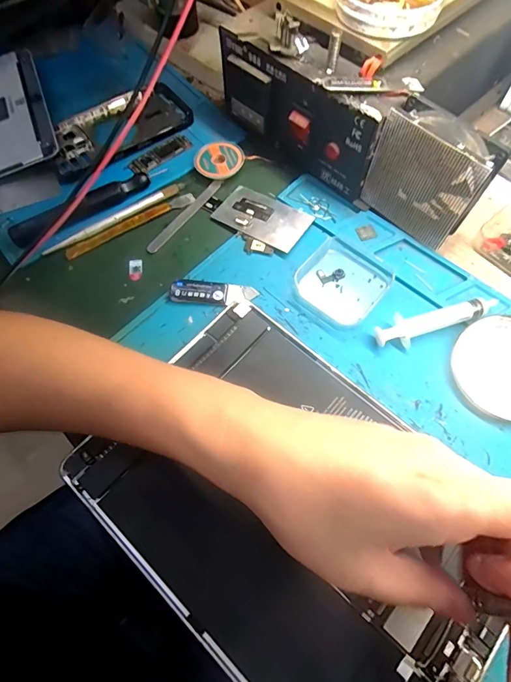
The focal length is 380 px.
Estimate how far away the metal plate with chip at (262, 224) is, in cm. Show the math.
Endpoints: (224, 201), (301, 236)
Real size: about 7.3 cm
Apparent size = sqrt((301 - 224)^2 + (236 - 201)^2) = 85 px
Distance from the camera = focal length * real size / apparent size = 380 * 7.3 / 85 = 32.6 cm
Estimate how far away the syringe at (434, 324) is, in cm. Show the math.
Endpoints: (381, 346), (493, 299)
Real size: about 8.9 cm
Apparent size = sqrt((493 - 381)^2 + (346 - 299)^2) = 121 px
Distance from the camera = focal length * real size / apparent size = 380 * 8.9 / 121 = 28.0 cm
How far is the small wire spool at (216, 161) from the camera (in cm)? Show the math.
Endpoints: (193, 161), (244, 161)
Real size: about 4.7 cm
Apparent size = 244 - 193 = 51 px
Distance from the camera = focal length * real size / apparent size = 380 * 4.7 / 51 = 35.0 cm
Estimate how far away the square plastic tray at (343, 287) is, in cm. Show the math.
Endpoints: (305, 261), (374, 307)
Real size: about 6.5 cm
Apparent size = sqrt((374 - 305)^2 + (307 - 261)^2) = 83 px
Distance from the camera = focal length * real size / apparent size = 380 * 6.5 / 83 = 29.8 cm
